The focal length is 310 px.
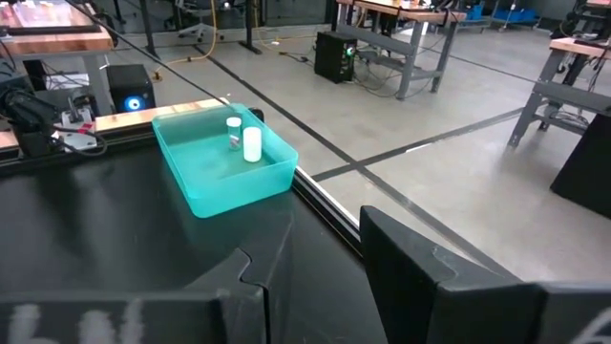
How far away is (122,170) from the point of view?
0.55 m

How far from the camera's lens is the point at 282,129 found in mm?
2526

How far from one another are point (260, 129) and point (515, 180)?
216.8 centimetres

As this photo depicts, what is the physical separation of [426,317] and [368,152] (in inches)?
89.85

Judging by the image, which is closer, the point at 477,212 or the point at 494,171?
the point at 477,212

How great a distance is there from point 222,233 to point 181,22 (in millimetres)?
4999

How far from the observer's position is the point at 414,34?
116.71 inches

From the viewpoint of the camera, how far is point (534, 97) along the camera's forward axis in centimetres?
235.8

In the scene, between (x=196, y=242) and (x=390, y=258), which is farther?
(x=196, y=242)

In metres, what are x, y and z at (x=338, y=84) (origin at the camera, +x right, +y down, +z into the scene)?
(0.391, -0.960, 3.501)

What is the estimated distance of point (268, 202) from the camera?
0.51 meters

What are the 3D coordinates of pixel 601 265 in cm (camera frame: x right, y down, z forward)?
(147.7, 47.2, 152.2)

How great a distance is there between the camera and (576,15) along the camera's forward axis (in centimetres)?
220.6

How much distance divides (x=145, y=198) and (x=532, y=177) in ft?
8.19

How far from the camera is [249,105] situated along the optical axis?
9.358 feet

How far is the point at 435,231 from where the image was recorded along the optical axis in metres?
1.65

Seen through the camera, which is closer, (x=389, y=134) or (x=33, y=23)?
(x=33, y=23)

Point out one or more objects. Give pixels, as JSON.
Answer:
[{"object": "teal bin", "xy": [224, 172]}]
